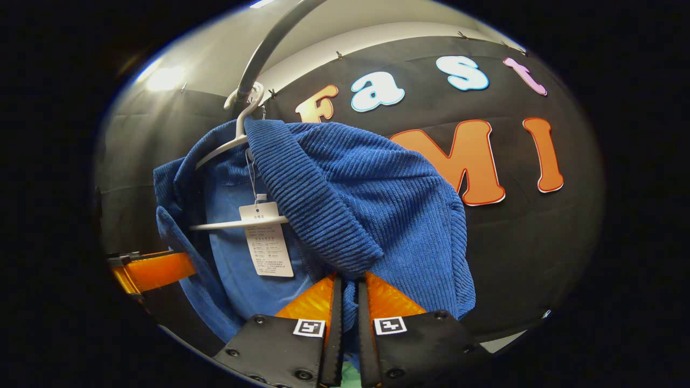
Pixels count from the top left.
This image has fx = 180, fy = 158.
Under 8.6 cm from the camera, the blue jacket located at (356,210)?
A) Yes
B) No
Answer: B
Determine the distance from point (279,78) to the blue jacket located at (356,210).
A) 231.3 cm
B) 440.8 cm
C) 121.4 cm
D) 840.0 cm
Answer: C
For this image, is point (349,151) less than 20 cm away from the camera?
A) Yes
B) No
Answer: A
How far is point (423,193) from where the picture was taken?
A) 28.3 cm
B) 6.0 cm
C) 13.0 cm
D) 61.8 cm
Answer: C
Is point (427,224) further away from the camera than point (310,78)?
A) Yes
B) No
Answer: B
